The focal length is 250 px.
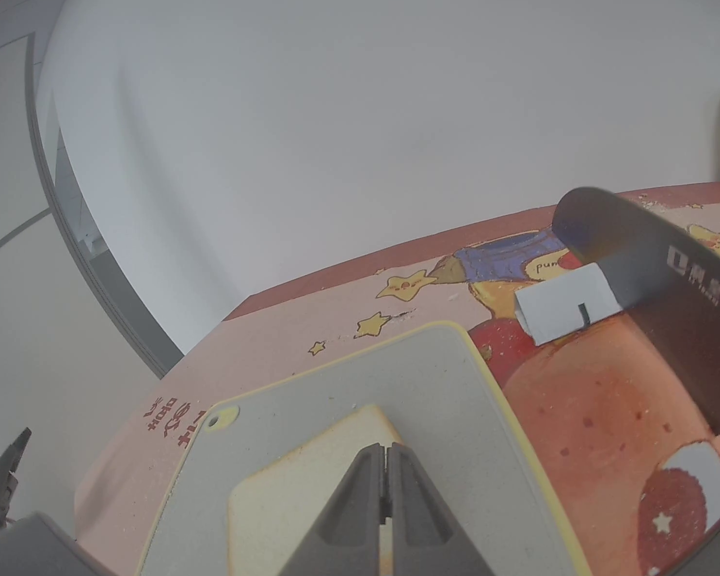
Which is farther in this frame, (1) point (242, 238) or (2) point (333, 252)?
(1) point (242, 238)

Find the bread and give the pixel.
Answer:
(302, 490)

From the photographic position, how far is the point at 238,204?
20.45 inches

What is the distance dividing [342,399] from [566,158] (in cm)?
40.1

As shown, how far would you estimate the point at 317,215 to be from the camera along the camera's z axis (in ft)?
1.516

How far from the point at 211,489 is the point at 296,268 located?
1.500ft

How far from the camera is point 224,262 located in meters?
0.630

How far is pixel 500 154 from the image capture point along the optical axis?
300mm

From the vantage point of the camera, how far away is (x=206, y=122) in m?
0.442

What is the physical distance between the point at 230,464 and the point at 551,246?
1.094 ft

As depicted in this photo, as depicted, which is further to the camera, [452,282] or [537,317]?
[452,282]

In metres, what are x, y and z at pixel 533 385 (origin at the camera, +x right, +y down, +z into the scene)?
(0.087, 0.047, 0.103)

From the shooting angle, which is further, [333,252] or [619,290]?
[333,252]

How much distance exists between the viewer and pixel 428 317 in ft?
0.655

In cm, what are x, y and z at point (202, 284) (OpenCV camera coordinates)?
(-49.1, -1.9, 73.0)

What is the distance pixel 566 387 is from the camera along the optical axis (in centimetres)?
9.1

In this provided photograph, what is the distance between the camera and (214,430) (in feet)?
0.623

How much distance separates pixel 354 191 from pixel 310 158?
3.85 inches
